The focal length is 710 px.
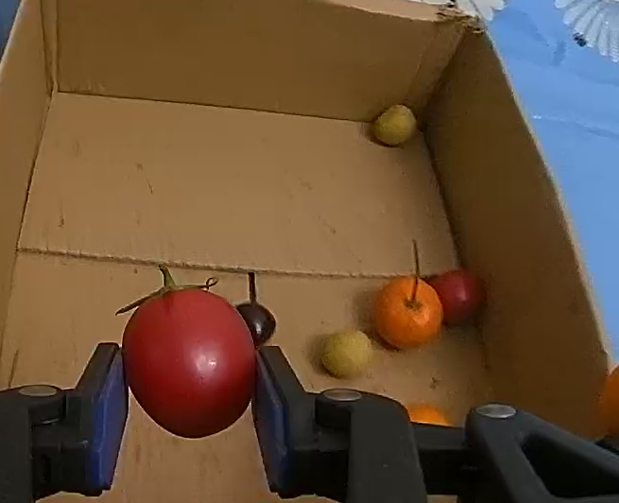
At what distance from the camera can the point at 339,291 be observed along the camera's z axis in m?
0.41

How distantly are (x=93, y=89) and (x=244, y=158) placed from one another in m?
0.11

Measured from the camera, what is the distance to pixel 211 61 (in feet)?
1.43

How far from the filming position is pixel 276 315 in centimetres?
38.8

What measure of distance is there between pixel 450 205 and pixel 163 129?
0.19 m

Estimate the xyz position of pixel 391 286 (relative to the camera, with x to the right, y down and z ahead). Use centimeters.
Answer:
(4.5, 1.9, 38.4)

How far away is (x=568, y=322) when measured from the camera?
0.32m

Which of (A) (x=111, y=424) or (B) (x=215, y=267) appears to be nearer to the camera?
(A) (x=111, y=424)

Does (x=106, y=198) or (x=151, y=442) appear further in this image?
(x=106, y=198)

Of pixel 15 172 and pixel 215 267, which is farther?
pixel 215 267

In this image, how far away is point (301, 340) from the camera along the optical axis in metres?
0.38

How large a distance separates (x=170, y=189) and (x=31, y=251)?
9.4 cm

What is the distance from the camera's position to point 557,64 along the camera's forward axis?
0.63m

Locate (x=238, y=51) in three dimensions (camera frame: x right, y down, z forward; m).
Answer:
(-0.044, -0.127, 0.433)

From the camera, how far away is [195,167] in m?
0.43

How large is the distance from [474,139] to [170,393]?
0.33 m

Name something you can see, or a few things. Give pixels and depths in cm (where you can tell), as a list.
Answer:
- green stalk (169, 282)
- yellow-green fruit (394, 125): 47.0 cm
- open brown cardboard box (534, 165): 36.3 cm
- small red fruit (458, 295): 39.4 cm

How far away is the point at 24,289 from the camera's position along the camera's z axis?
355mm
